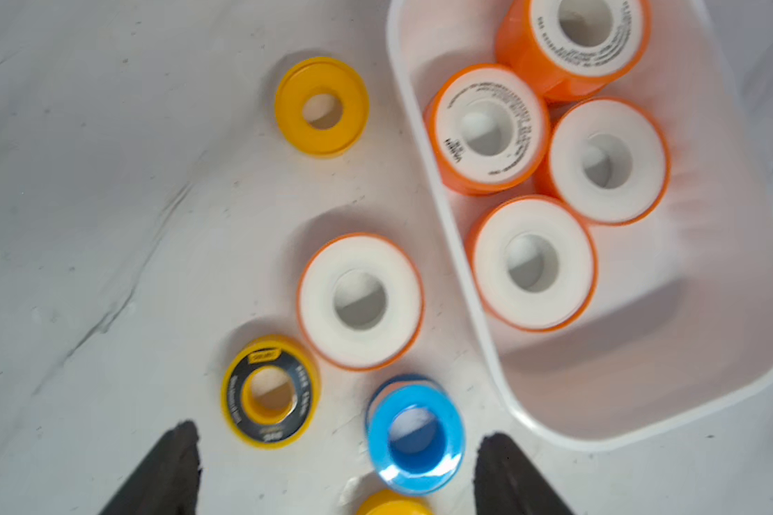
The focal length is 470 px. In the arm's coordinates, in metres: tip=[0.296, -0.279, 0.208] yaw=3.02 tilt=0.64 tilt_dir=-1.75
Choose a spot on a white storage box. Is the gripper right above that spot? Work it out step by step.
White storage box: pixel (682, 337)
Spot straight below the gripper: (343, 345)
Gap right in the image ≈ 0.201 m
Gap up in the image ≈ 0.000 m
Image right, in the arm's axes = (cos(yaw), sin(yaw)) = (cos(3.02), sin(3.02)) = (-0.993, 0.121)
Image up, in the arm's axes = (-sin(yaw), cos(yaw)) = (-0.121, -0.993)
Move = gap right × image right + gap up × image up = 0.201 × (-0.993, 0.121) + 0.000 × (-0.121, -0.993) = (-0.200, 0.024) m
Goal = tip + move = (0.296, -0.279) + (-0.200, 0.024) = (0.096, -0.255) m
Distance to move = √((-0.200)² + 0.024²) = 0.201 m
Lined up (within 0.02 m)? 0.201 ≥ 0.02, so no
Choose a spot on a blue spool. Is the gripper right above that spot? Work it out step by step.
Blue spool: pixel (418, 463)
Spot straight below the gripper: (343, 345)
Gap right in the image ≈ 0.042 m
Gap up in the image ≈ -0.060 m
Image right, in the arm's axes = (cos(yaw), sin(yaw)) = (cos(3.02), sin(3.02)) = (-0.993, 0.121)
Image up, in the arm's axes = (-sin(yaw), cos(yaw)) = (-0.121, -0.993)
Move = gap right × image right + gap up × image up = 0.042 × (-0.993, 0.121) + (-0.060) × (-0.121, -0.993) = (-0.034, 0.065) m
Goal = tip + move = (0.296, -0.279) + (-0.034, 0.065) = (0.262, -0.214) m
Distance to move = √((-0.034)² + 0.065²) = 0.073 m
Lined up (within 0.02 m)? 0.073 ≥ 0.02, so no
